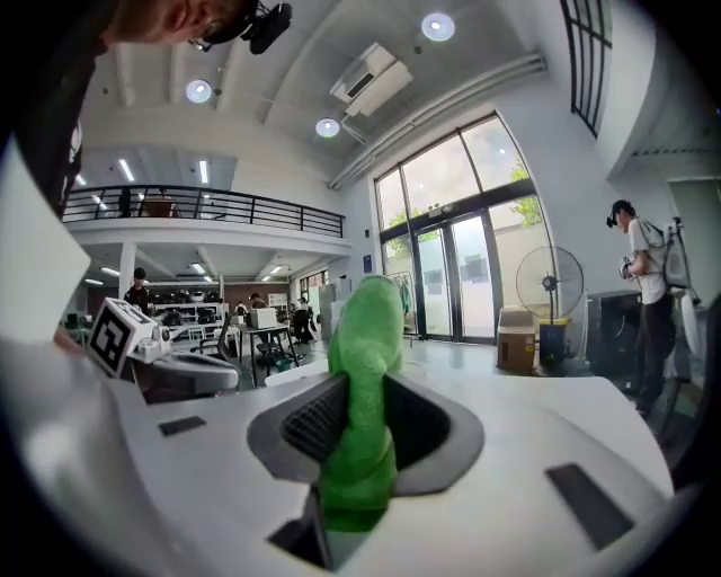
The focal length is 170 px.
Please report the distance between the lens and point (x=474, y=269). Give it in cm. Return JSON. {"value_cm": 278.9}
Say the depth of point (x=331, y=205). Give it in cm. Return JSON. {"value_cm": 496.4}
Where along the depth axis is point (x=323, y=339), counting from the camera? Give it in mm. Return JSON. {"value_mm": 4981}
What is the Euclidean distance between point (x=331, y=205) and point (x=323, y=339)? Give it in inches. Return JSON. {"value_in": 164.0}
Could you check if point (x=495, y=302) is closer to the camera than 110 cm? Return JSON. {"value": false}
